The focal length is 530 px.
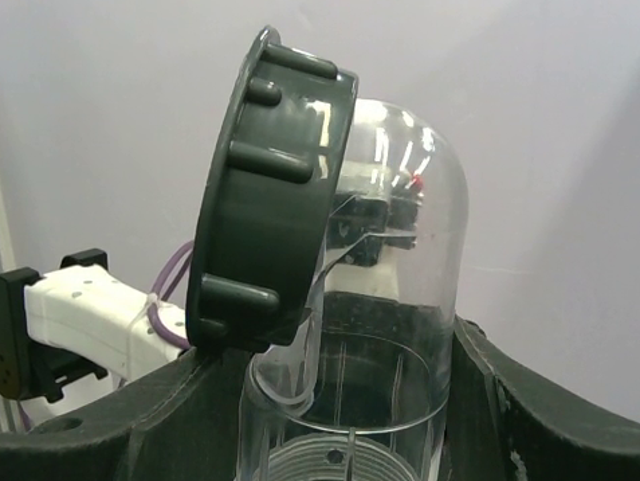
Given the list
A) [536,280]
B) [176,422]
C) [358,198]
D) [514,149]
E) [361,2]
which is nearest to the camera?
[176,422]

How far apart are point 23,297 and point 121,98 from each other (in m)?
0.357

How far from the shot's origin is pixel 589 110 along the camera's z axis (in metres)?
0.721

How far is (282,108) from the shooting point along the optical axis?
101 mm

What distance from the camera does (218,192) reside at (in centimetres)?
9.4

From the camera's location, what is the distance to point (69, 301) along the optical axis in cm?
41.5

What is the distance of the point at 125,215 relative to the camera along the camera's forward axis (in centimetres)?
74.6

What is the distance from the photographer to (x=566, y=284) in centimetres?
78.8

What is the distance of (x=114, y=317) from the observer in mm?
396

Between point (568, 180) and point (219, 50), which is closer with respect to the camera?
point (219, 50)

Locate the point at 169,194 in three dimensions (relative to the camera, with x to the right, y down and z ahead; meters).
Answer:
(-0.205, -0.063, 0.739)

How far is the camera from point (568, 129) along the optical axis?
0.727 m

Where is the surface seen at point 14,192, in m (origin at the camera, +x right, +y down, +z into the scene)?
(-0.412, -0.064, 0.734)

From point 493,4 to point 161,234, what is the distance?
0.543m

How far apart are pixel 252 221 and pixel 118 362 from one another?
349mm

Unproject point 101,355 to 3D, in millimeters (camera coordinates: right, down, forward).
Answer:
(-168, 88, 411)

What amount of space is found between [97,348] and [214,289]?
358 millimetres

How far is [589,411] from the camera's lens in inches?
3.09

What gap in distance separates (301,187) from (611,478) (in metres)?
0.066

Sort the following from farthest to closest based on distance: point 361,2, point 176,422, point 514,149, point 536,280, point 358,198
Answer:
1. point 536,280
2. point 514,149
3. point 361,2
4. point 358,198
5. point 176,422

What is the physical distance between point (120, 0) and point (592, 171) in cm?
67.5

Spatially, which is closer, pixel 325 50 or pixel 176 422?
pixel 176 422

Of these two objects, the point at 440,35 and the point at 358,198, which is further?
the point at 440,35
